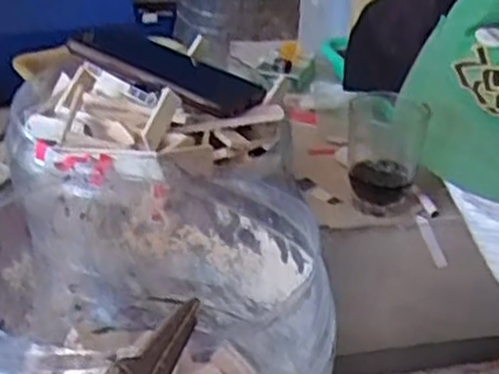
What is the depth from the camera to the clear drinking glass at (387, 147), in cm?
71.5
